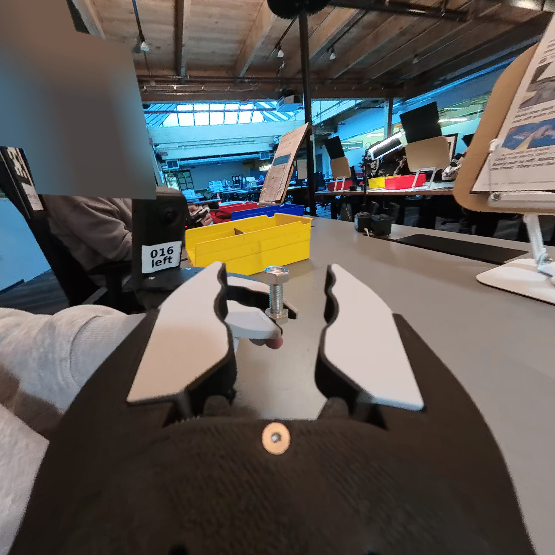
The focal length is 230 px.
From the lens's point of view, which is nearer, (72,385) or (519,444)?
(519,444)

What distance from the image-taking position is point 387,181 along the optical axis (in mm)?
2248

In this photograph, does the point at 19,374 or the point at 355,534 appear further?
the point at 19,374

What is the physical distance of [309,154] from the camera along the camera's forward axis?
165.6 centimetres

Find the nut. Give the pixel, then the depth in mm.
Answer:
[279,318], 162 mm

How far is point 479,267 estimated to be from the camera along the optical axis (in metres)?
0.45

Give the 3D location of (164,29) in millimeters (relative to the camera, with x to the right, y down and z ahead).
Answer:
(-1814, -4003, 3752)

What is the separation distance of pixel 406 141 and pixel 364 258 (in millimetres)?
1882

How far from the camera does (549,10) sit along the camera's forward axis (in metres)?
2.86

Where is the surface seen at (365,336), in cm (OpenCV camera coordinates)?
(3.1, 2.1, 8.2)

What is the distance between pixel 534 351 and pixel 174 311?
0.35 m

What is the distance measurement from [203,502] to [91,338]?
0.27 meters

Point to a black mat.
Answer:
(459,246)

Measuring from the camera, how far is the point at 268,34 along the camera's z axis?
4158 millimetres

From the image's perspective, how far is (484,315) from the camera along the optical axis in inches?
12.25

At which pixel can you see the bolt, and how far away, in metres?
(276, 295), 0.160 metres

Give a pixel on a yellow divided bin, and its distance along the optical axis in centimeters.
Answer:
[249,243], 50.9 centimeters

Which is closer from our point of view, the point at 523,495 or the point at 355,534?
the point at 355,534

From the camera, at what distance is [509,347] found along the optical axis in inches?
10.07

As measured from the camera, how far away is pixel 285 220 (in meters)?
0.69

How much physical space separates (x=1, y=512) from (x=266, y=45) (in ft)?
20.58
